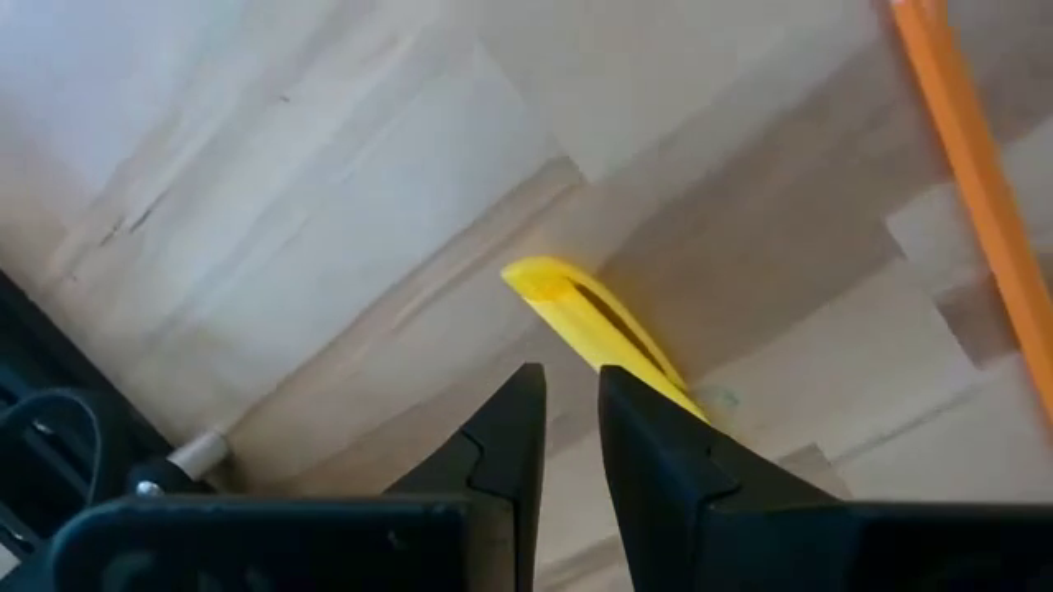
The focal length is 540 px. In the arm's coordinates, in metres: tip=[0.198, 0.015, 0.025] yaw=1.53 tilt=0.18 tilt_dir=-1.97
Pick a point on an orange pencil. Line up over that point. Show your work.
Orange pencil: pixel (971, 157)
Spot straight below the gripper: (587, 348)
Gap right in the picture: about 0.076 m
Gap up in the picture: about 0.047 m
Picture right, in the arm's axes = (cos(yaw), sin(yaw)) = (cos(1.53), sin(1.53)) = (0.041, 0.999)
Picture up, in the arm's axes = (-sin(yaw), cos(yaw)) = (-0.999, 0.041)
Move = gap right * picture right + gap up * picture up = 0.076 * (0.041, 0.999) + 0.047 * (-0.999, 0.041) = (-0.044, 0.078) m
Target = tip + move = (0.198, 0.015) + (-0.044, 0.078) = (0.154, 0.093) m
Length of the move = sqrt((-0.044)^2 + 0.078^2) = 0.090 m
Lined up to begin with (within 0.02 m)? 0.090 >= 0.02, so no
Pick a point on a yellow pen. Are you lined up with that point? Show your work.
Yellow pen: pixel (593, 318)
Spot straight below the gripper: (587, 348)
Gap right in the picture: about 0.001 m
Gap up in the picture: about 0.008 m
Picture right, in the arm's axes = (cos(yaw), sin(yaw)) = (cos(1.53), sin(1.53)) = (0.041, 0.999)
Picture up, in the arm's axes = (-sin(yaw), cos(yaw)) = (-0.999, 0.041)
Move = gap right * picture right + gap up * picture up = 0.001 * (0.041, 0.999) + 0.008 * (-0.999, 0.041) = (-0.008, 0.001) m
Target = tip + move = (0.198, 0.015) + (-0.008, 0.001) = (0.190, 0.016) m
Length of the move = sqrt((-0.008)^2 + 0.001^2) = 0.008 m
Lined up (within 0.02 m)? 0.008 < 0.02, so yes
